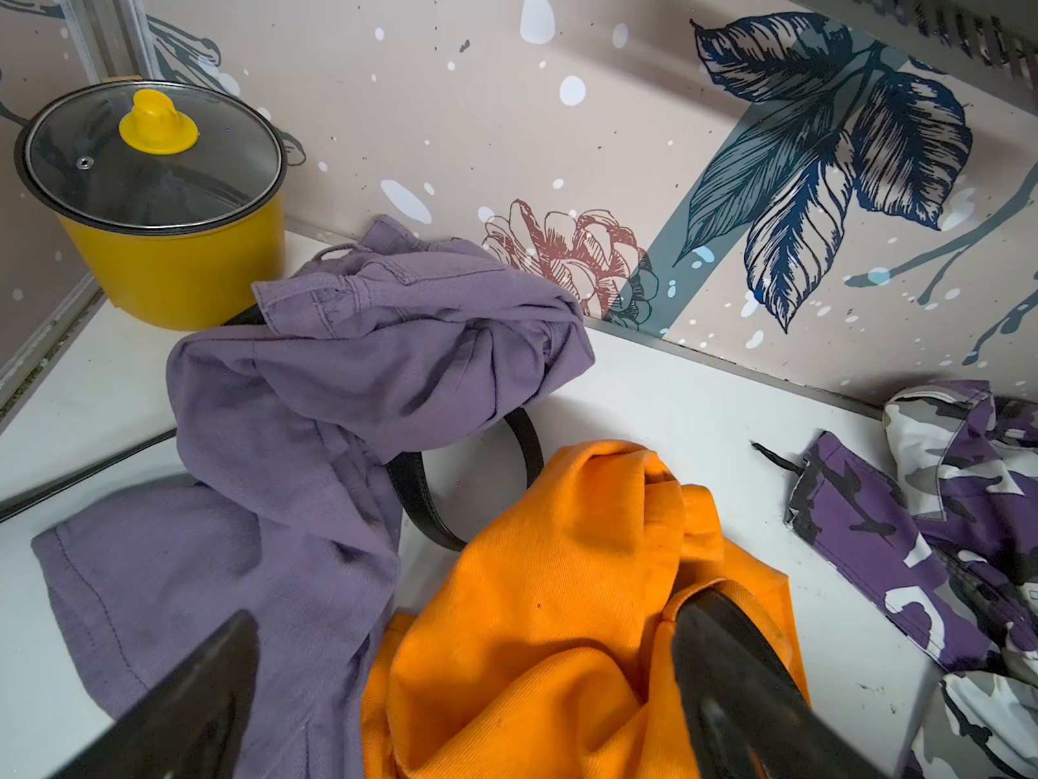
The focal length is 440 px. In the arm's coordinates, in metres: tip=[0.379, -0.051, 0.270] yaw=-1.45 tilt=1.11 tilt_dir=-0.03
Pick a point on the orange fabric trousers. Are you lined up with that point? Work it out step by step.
Orange fabric trousers: at (524, 683)
Where the gripper would land, going straight down: (359, 684)
Error right in the picture ≈ 0.079 m
Error up in the picture ≈ -0.003 m
Picture right, in the arm's axes = (cos(yaw), sin(yaw)) = (cos(-1.45), sin(-1.45)) = (0.121, -0.993)
Picture up, in the arm's axes = (-sin(yaw), cos(yaw)) = (0.993, 0.121)
Move = error right * picture right + error up * picture up = 0.079 * (0.121, -0.993) + (-0.003) * (0.993, 0.121) = (0.007, -0.079) m
New position = tip + move = (0.379, -0.051) + (0.007, -0.079) = (0.386, -0.130) m
Distance to move = sqrt(0.007^2 + (-0.079)^2) = 0.079 m
Lined up (within 0.02 m)? 0.079 >= 0.02, so no
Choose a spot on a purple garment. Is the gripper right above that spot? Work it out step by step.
Purple garment: at (411, 339)
Where the gripper would land, going straight down: (359, 684)
Error right in the picture ≈ 0.004 m
Error up in the picture ≈ 0.197 m
Picture right, in the arm's axes = (cos(yaw), sin(yaw)) = (cos(-1.45), sin(-1.45)) = (0.121, -0.993)
Picture up, in the arm's axes = (-sin(yaw), cos(yaw)) = (0.993, 0.121)
Move = error right * picture right + error up * picture up = 0.004 * (0.121, -0.993) + 0.197 * (0.993, 0.121) = (0.196, 0.020) m
New position = tip + move = (0.379, -0.051) + (0.196, 0.020) = (0.575, -0.031) m
Distance to move = sqrt(0.196^2 + 0.020^2) = 0.197 m
Lined up (within 0.02 m)? 0.197 >= 0.02, so no
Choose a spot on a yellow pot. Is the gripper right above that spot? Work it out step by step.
Yellow pot: at (156, 163)
Where the gripper would land, going straight down: (359, 684)
Error right in the picture ≈ -0.192 m
Error up in the picture ≈ 0.291 m
Picture right, in the arm's axes = (cos(yaw), sin(yaw)) = (cos(-1.45), sin(-1.45)) = (0.121, -0.993)
Picture up, in the arm's axes = (-sin(yaw), cos(yaw)) = (0.993, 0.121)
Move = error right * picture right + error up * picture up = -0.192 * (0.121, -0.993) + 0.291 * (0.993, 0.121) = (0.266, 0.226) m
New position = tip + move = (0.379, -0.051) + (0.266, 0.226) = (0.645, 0.175) m
Distance to move = sqrt(0.266^2 + 0.226^2) = 0.349 m
Lined up (within 0.02 m)? 0.349 >= 0.02, so no
